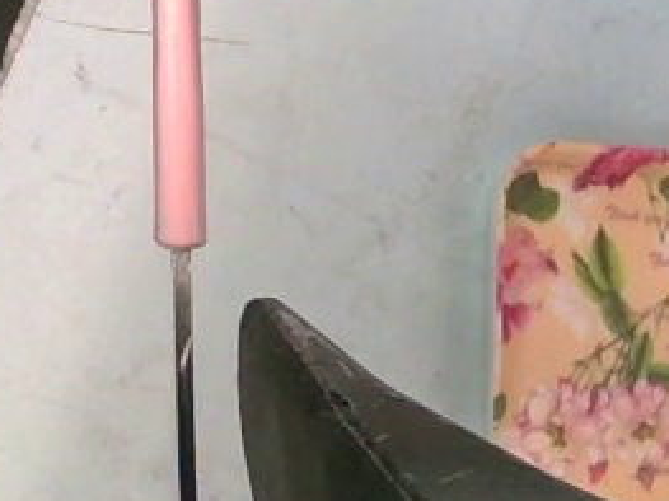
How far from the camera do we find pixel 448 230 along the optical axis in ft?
1.396

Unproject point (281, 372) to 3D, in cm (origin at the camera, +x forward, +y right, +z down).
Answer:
(11.6, -0.6, 1.3)

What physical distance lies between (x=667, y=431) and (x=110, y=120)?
0.814 ft

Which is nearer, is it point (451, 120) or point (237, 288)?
point (237, 288)

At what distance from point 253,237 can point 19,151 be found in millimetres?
88

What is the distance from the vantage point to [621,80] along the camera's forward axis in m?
0.461

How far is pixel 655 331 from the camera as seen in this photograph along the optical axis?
18.17 inches

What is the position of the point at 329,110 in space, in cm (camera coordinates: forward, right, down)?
(40.3, -0.3, -5.1)

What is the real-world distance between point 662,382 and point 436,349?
0.316 feet

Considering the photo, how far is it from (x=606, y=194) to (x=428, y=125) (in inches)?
3.10

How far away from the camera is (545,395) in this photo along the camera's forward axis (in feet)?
1.442

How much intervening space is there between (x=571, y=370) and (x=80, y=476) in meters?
0.191

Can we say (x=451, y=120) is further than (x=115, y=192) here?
Yes

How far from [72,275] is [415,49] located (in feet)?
0.507

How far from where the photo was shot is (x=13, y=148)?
0.350 m

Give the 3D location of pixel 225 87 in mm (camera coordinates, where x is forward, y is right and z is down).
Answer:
(385, -39, -57)

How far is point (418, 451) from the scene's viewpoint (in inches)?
3.74

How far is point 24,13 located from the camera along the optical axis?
35.4 cm

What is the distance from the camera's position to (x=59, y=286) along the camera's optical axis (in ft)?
1.172

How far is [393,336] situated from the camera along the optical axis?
0.414 meters
